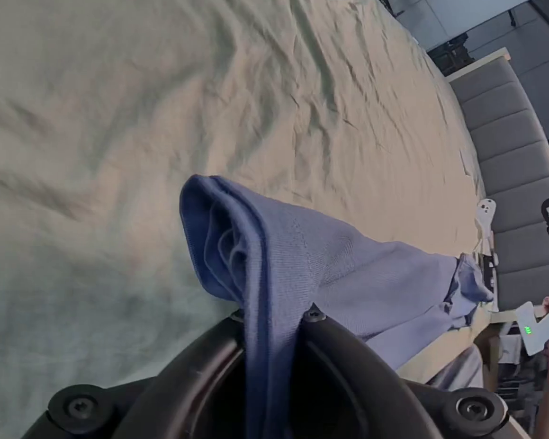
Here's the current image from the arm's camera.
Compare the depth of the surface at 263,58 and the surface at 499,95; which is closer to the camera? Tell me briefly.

The nearer one is the surface at 263,58.

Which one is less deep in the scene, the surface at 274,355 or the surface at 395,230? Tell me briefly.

The surface at 274,355 is nearer.

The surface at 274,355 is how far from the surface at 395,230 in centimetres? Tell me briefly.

approx 31.6 cm

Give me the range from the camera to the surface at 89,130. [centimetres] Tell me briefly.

Maybe 13.8 cm.

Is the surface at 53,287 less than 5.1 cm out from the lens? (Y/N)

N

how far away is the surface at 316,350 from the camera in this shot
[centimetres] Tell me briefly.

Around 7.6 cm.

